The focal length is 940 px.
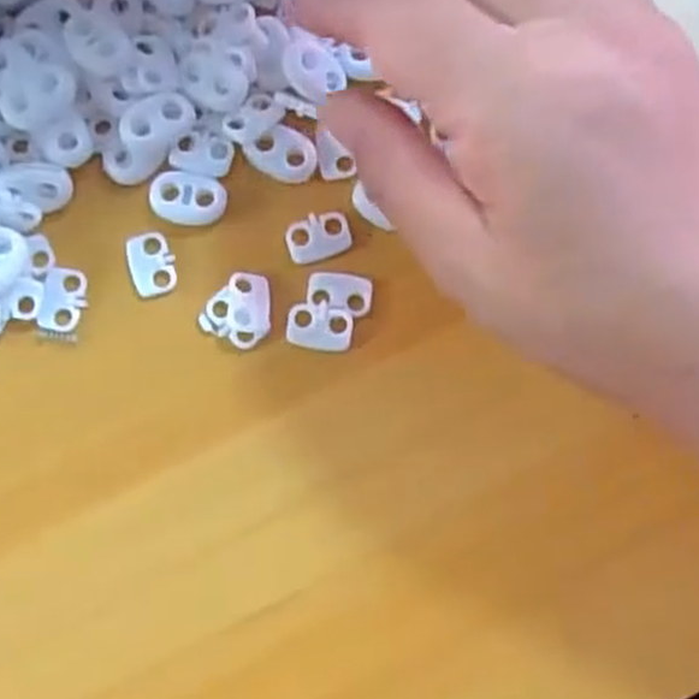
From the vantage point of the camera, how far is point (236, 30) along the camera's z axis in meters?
0.269

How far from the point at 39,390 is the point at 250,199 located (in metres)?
0.082

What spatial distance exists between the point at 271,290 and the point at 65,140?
0.239 feet

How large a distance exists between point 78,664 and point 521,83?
0.606 ft

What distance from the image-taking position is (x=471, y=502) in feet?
0.859

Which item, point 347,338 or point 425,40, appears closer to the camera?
point 425,40

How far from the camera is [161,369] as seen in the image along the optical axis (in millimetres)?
266

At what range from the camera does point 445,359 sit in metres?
0.267

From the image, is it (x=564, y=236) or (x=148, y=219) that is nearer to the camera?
(x=564, y=236)

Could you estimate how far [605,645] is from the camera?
25.6 centimetres

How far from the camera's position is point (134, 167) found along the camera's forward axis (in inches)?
10.63

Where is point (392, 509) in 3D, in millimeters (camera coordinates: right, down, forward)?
(12, 44, 263)

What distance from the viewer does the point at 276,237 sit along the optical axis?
0.893 feet

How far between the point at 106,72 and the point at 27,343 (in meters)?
0.081

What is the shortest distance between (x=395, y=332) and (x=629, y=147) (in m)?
0.101

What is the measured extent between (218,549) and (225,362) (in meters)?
0.052

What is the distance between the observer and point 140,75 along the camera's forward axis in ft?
0.867

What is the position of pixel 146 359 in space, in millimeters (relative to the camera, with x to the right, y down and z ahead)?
(-58, 3, 267)

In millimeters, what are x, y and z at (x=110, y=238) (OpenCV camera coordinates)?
(-70, -32, 271)

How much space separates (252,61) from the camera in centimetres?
26.9
